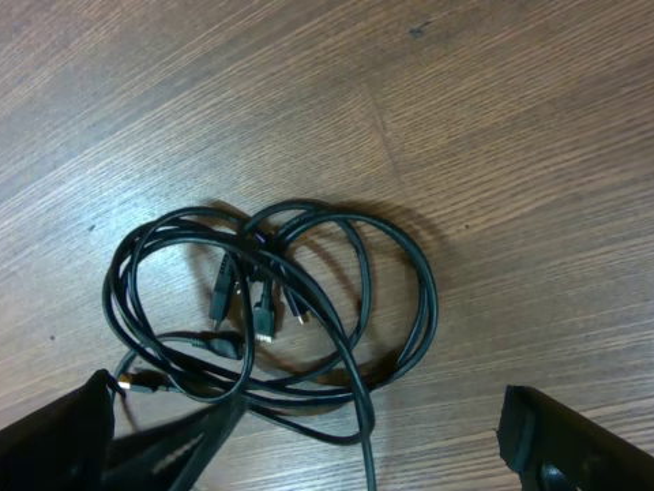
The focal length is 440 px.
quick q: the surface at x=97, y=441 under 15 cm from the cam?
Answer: Yep.
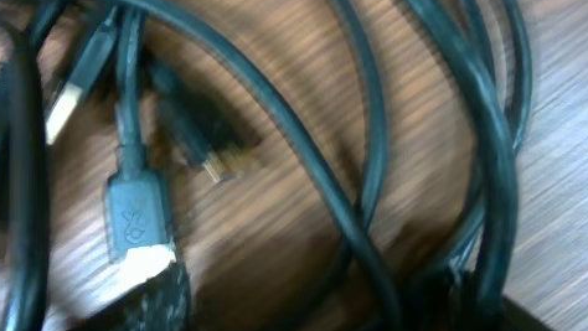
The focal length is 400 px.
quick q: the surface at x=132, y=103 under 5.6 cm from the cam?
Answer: Nope.
